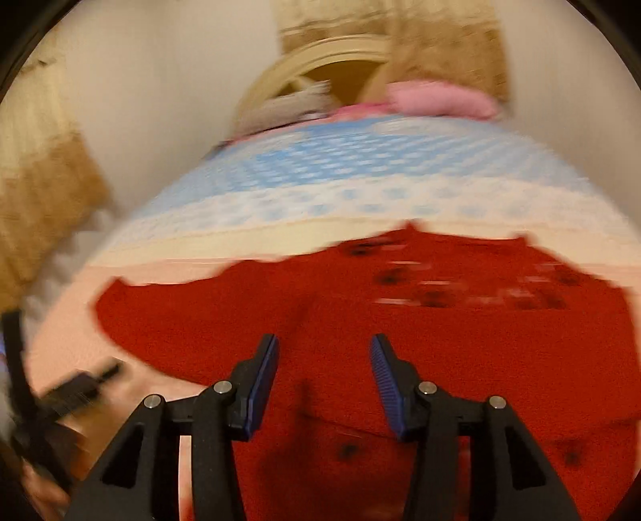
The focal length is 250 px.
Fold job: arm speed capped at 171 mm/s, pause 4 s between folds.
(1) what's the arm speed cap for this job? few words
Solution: 171 mm/s
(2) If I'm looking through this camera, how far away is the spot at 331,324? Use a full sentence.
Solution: Seen from the camera, the spot at 331,324 lies at a depth of 7.8 inches.
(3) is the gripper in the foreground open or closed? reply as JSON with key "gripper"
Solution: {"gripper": "open"}
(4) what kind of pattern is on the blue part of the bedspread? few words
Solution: checks or small squares
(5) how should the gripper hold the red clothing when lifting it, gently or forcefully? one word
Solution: gently
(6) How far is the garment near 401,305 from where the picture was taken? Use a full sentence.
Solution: The distance between the lens and the garment near 401,305 is 7.7 inches.
